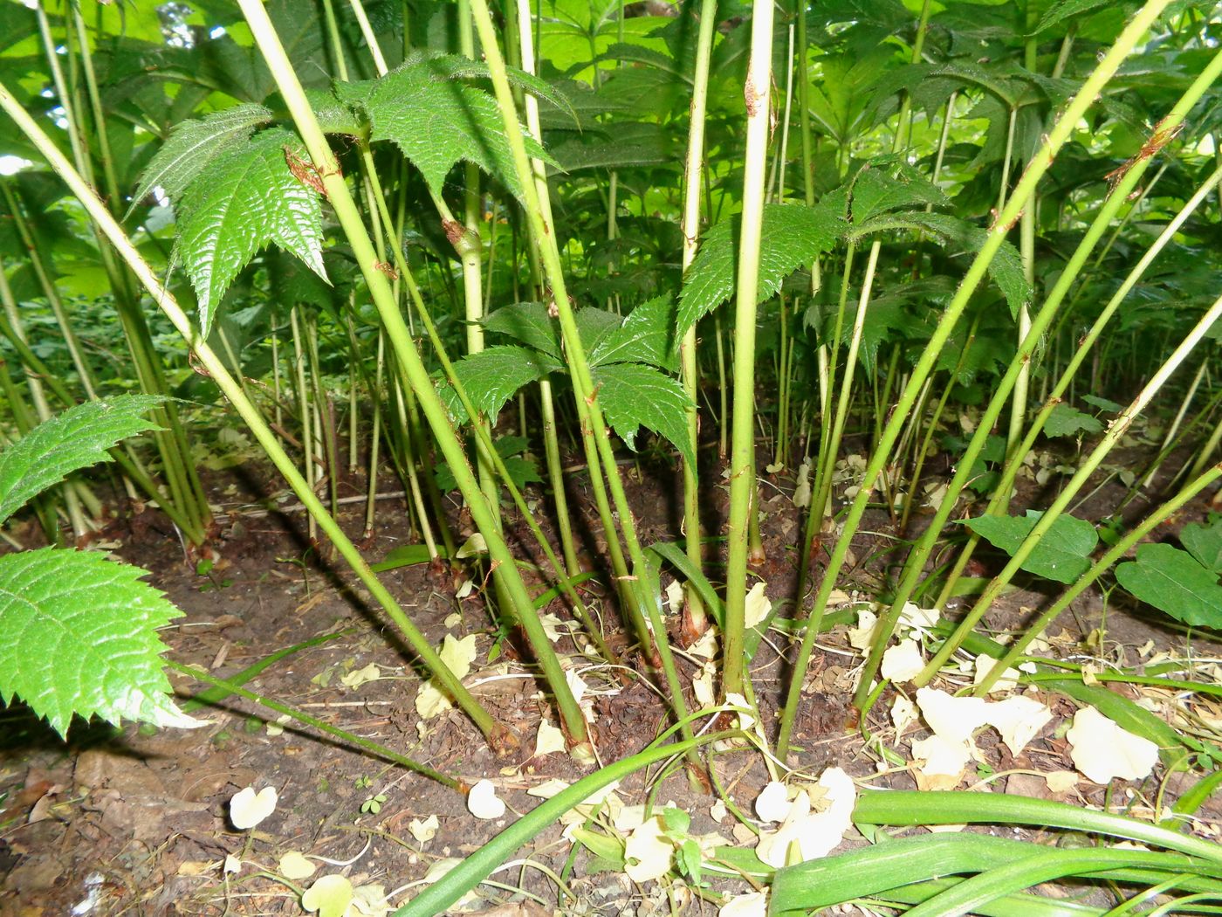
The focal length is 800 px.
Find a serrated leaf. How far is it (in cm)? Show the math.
Location: (439, 121)
Endpoints: (339, 85), (553, 162)
Size in pixels = √((553 − 339)² + (162 − 85)²) = 227 px
Real size ≈ 10.6 cm
Depth = focal length × real size ÷ size in pixels = 800 × 10.6 ÷ 227 = 37.4 cm
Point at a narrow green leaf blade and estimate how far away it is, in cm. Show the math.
Location: (246, 217)
Endpoints: (199, 324), (299, 143)
Size in pixels = √((299 − 199)² + (324 − 143)²) = 207 px
Real size ≈ 9.0 cm
Depth = focal length × real size ÷ size in pixels = 800 × 9.0 ÷ 207 = 34.8 cm
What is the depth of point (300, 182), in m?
0.352
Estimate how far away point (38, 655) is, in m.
0.334
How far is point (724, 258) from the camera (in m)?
0.449
